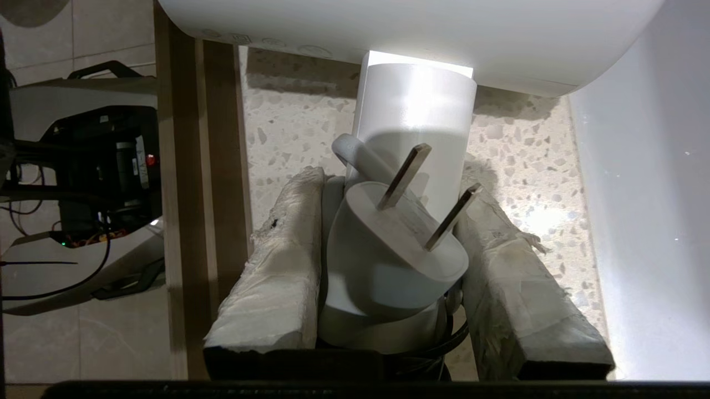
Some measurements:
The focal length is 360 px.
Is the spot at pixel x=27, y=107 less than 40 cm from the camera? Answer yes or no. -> No.
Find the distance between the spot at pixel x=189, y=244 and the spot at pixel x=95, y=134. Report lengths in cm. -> Around 44.7 cm, point to point.
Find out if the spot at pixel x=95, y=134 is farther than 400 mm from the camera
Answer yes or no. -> Yes.
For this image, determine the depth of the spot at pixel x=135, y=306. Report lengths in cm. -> Somewhere near 105.2 cm.
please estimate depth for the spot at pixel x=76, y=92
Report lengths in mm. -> Roughly 803 mm.
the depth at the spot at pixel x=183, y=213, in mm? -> Close to 587 mm.
